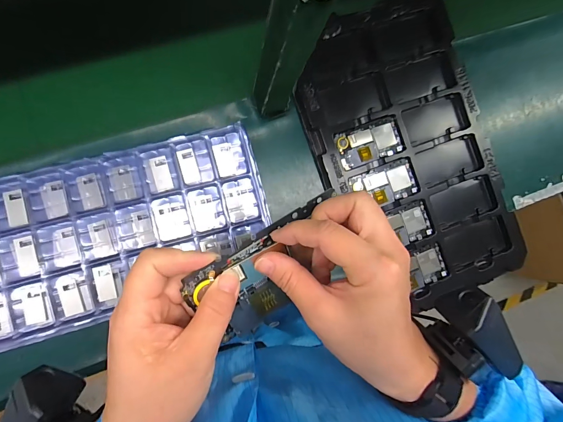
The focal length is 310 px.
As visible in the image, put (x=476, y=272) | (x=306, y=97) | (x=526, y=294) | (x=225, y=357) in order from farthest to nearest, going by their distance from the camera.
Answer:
(x=526, y=294)
(x=476, y=272)
(x=306, y=97)
(x=225, y=357)

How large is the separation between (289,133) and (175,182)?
239 millimetres

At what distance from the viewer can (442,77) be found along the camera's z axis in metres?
0.61

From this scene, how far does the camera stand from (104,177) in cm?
41.2

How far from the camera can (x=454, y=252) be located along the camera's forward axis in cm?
61.0

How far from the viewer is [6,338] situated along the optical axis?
38.4 centimetres

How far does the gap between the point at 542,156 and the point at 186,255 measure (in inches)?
31.53

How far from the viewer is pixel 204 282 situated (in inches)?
7.93

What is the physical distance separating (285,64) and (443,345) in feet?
1.05

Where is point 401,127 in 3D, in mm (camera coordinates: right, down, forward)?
(225, -158, 588)

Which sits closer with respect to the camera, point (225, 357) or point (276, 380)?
point (276, 380)

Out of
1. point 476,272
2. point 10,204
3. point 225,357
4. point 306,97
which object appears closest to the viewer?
point 225,357

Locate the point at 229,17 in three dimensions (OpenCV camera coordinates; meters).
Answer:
(-0.115, -0.425, 0.674)

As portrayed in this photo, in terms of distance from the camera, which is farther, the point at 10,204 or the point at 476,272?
the point at 476,272

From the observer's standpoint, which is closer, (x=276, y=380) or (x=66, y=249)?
(x=276, y=380)

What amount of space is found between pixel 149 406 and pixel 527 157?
2.633 ft

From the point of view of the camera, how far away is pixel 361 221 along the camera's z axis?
7.65 inches

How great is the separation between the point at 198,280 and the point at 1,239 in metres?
0.35

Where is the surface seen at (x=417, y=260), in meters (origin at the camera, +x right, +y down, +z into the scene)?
(0.257, 0.093, 0.598)

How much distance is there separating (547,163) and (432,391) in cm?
71.4

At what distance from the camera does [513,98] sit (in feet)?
2.16

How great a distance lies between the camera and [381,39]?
0.58 metres

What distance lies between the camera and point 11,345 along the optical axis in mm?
378
